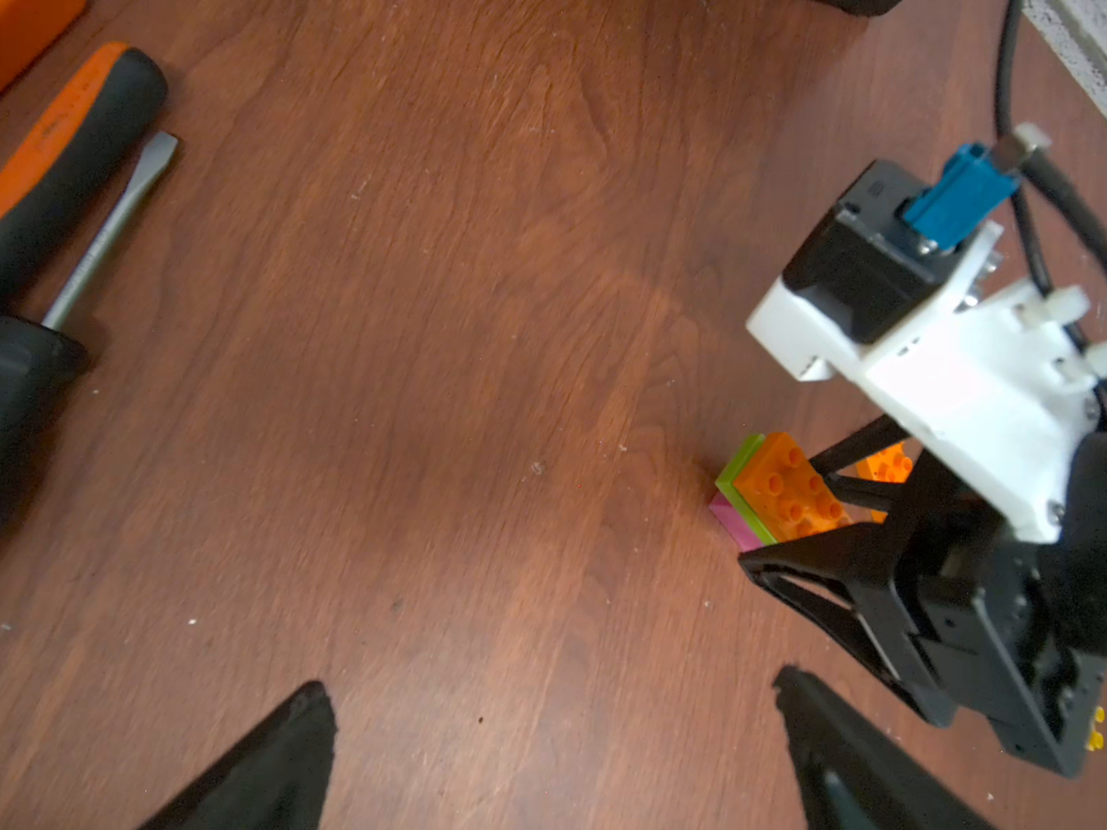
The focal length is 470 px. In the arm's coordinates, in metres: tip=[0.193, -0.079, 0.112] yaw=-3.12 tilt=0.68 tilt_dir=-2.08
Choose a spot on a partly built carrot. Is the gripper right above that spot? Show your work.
Partly built carrot: at (783, 495)
Spot straight below the gripper: (464, 585)
Offset right in the image ≈ 0.138 m
Offset up in the image ≈ 0.033 m
Image right, in the arm's axes = (cos(yaw), sin(yaw)) = (cos(-3.12), sin(-3.12)) = (-1.000, -0.022)
Image up, in the arm's axes = (-sin(yaw), cos(yaw)) = (0.022, -1.000)
Move = offset right * image right + offset up * image up = 0.138 * (-1.000, -0.022) + 0.033 * (0.022, -1.000) = (-0.137, -0.036) m
New position = tip + move = (0.193, -0.079) + (-0.137, -0.036) = (0.056, -0.115) m
Distance to move = sqrt((-0.137)^2 + (-0.036)^2) = 0.142 m
Lined up (within 0.02 m)? 0.142 >= 0.02, so no
